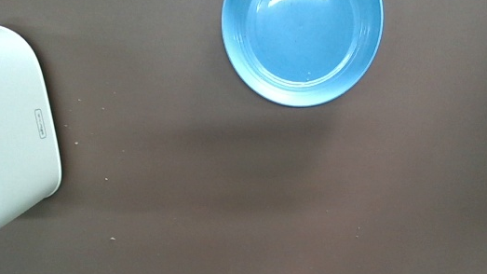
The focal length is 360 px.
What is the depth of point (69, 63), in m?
0.47
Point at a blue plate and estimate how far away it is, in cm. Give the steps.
Position in the image: (304, 16)
Opposite edges: (223, 31), (382, 31)
Apparent size = 382 - 223 = 159 px
Actual size ~ 19.6 cm
Depth = focal length * actual size / apparent size = 360 * 19.6 / 159 = 44.4 cm
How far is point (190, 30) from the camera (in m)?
0.46
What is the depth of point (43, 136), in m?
0.46
